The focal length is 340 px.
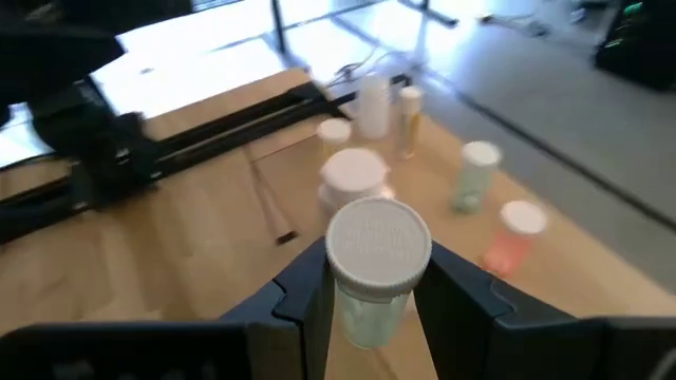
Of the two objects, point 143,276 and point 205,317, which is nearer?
point 205,317

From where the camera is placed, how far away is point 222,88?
7.731ft

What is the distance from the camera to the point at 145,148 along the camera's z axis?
0.547 meters

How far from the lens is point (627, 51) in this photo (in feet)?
7.143

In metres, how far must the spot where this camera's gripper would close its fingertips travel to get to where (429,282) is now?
0.025

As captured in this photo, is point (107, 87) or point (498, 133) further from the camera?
point (107, 87)

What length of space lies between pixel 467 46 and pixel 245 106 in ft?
7.930

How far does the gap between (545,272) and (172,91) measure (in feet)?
8.560

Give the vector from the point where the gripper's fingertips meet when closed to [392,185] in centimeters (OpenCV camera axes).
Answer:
(3.4, -2.4, 21.6)

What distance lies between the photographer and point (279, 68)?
249.6 cm

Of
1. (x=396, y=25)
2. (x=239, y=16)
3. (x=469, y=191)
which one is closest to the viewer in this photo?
(x=469, y=191)

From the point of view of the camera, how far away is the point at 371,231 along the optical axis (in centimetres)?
8.7

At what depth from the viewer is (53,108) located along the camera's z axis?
0.392 meters

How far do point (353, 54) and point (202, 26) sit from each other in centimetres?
147.0

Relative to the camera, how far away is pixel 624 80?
2.213 m

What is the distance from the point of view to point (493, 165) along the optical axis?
0.256 m

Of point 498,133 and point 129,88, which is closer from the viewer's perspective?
point 498,133

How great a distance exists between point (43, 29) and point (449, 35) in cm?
297.5

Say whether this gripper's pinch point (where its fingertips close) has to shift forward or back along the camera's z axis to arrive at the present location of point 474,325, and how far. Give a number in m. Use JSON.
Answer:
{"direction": "back", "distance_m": 0.045}

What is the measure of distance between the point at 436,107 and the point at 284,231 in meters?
1.847

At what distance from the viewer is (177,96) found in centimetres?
231.0

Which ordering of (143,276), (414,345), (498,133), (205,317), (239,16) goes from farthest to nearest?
(239,16) > (498,133) > (143,276) > (205,317) > (414,345)

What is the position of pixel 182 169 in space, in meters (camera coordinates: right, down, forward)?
(-0.271, -0.035, 0.568)

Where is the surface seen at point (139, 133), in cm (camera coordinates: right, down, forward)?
(-35.2, -9.8, 58.3)

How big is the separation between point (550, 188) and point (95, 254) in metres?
1.768

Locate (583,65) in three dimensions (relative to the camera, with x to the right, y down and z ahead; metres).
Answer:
(1.655, -0.866, 2.352)

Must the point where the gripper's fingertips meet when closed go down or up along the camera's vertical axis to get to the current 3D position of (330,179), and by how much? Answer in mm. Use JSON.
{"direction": "up", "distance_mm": 25}
